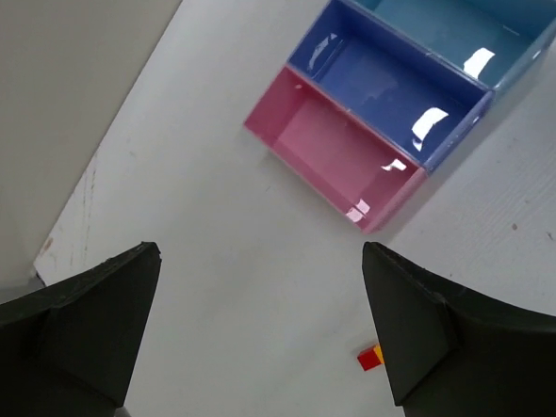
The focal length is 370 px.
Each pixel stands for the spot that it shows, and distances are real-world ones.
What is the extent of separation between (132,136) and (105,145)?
0.194 ft

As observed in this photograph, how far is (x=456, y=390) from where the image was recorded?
0.074 metres

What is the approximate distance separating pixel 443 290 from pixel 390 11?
0.372m

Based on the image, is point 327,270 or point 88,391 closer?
point 88,391

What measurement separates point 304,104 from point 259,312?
250mm

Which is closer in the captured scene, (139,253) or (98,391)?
(98,391)

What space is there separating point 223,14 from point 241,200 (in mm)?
241

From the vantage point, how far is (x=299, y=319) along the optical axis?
421 millimetres

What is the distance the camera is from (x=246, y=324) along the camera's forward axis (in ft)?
1.476

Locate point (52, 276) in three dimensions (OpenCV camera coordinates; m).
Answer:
(-0.383, 0.115, 0.614)

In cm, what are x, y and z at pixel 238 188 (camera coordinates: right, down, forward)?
(-4.9, -2.5, 45.8)

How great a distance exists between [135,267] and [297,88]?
0.313 meters

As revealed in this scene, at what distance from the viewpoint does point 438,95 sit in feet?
1.178

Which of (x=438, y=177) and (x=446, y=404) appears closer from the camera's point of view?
(x=446, y=404)

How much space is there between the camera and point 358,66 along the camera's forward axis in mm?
393

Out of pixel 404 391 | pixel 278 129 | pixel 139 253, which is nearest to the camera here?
pixel 404 391

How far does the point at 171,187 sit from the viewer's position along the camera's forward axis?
0.505 metres

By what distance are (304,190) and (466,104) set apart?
0.593 feet

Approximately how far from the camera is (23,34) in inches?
15.73

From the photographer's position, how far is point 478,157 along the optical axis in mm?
346

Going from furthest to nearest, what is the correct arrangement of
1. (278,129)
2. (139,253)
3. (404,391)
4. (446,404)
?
1. (278,129)
2. (139,253)
3. (404,391)
4. (446,404)

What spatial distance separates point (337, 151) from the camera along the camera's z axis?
401 millimetres

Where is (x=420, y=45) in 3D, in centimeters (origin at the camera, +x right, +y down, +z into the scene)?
(11.7, -13.4, 30.3)
